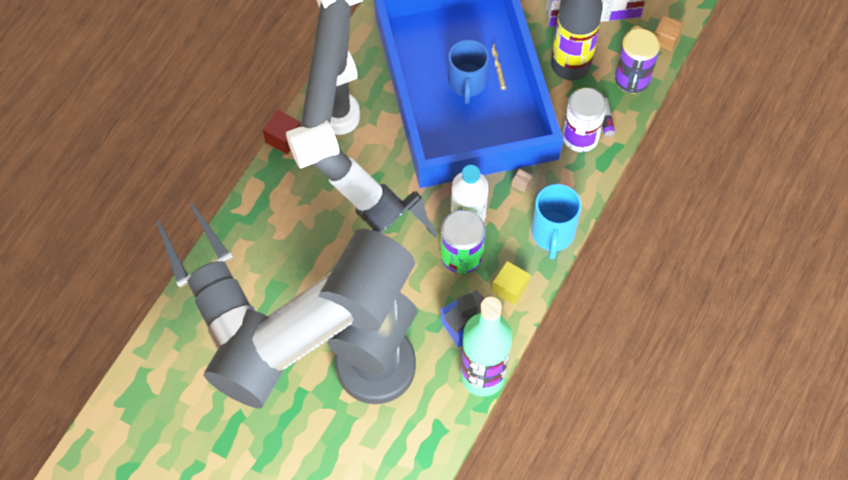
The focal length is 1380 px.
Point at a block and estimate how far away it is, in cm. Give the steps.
Location: (278, 130)
Edges: (272, 146), (289, 116)
Apparent span = √((289 - 272)² + (146 - 116)²) = 34 px
True span ≈ 6.4 cm
Depth = focal length × true span / apparent span = 1380 × 6.4 / 34 = 259.8 cm
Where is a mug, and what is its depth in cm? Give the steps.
Location: (468, 68)
Edges: (448, 70), (486, 73)
Apparent span = √((486 - 448)² + (73 - 70)²) = 38 px
True span ≈ 6.9 cm
Depth = focal length × true span / apparent span = 1380 × 6.9 / 38 = 250.6 cm
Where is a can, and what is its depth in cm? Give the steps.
Location: (584, 119)
Edges: (566, 116), (601, 123)
Apparent span = √((601 - 566)² + (123 - 116)²) = 36 px
True span ≈ 6.3 cm
Depth = focal length × true span / apparent span = 1380 × 6.3 / 36 = 241.5 cm
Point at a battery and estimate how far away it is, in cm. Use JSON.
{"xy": [608, 121], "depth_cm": 251.9}
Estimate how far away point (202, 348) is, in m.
2.352
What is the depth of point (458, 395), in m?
2.317
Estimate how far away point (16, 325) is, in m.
3.285
